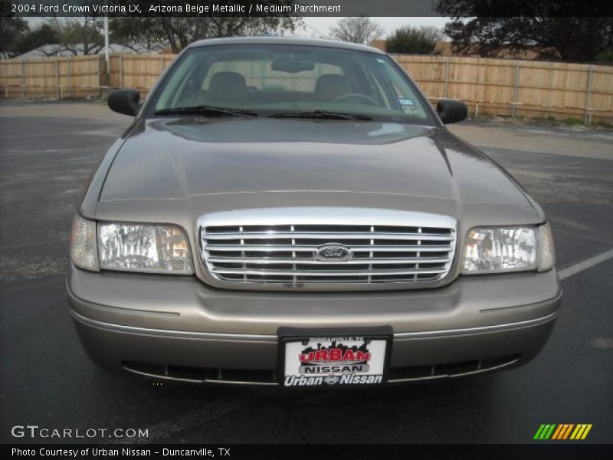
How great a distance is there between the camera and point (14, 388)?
244 cm

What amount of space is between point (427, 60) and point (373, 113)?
19.4 meters

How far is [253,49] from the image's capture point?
3.55 meters

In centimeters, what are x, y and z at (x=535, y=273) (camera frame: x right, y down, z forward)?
(83, 16, 212)

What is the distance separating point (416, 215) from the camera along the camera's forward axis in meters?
1.95

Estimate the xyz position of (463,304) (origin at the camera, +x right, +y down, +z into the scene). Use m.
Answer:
(0.52, 0.25, 1.94)

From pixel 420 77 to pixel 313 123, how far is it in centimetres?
1981

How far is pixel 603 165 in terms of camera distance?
10.1 metres

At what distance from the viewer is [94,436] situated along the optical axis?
7.04ft

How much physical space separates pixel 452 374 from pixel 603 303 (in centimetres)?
206

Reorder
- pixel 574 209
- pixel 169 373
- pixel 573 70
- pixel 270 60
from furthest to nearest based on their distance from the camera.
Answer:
pixel 573 70
pixel 574 209
pixel 270 60
pixel 169 373

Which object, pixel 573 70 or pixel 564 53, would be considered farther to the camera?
pixel 564 53

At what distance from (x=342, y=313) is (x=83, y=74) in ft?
91.4

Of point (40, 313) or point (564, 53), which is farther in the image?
point (564, 53)

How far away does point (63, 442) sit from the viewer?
2.11 metres

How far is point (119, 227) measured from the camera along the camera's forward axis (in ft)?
6.53

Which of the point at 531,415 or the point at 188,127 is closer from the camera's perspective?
the point at 531,415

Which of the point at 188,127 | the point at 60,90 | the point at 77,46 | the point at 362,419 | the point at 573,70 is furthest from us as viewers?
the point at 77,46

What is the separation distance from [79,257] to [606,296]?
3.21 meters

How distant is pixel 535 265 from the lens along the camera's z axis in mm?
2127

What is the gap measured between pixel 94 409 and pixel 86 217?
799mm

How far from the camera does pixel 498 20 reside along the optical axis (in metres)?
32.2

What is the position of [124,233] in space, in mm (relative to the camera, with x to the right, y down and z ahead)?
(-617, 12, 1991)
